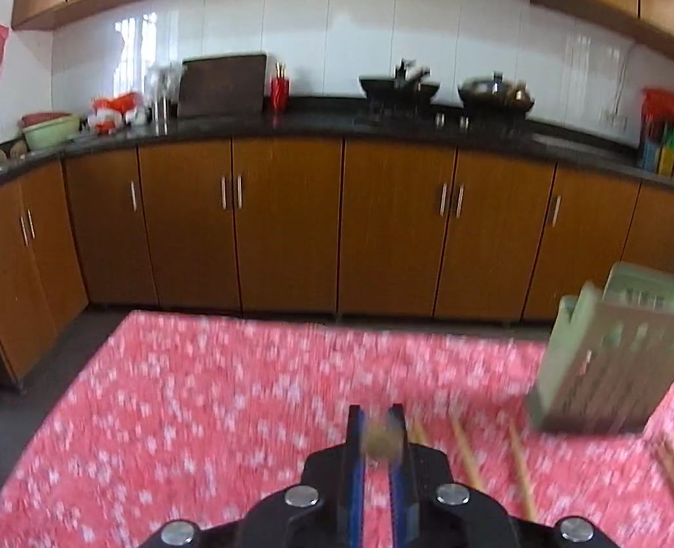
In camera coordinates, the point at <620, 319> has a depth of 0.24 meters.
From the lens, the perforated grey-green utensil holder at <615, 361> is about 0.26 meters away.
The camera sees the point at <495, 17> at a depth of 1.53 meters.
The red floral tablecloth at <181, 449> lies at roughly 0.28 meters from the camera.
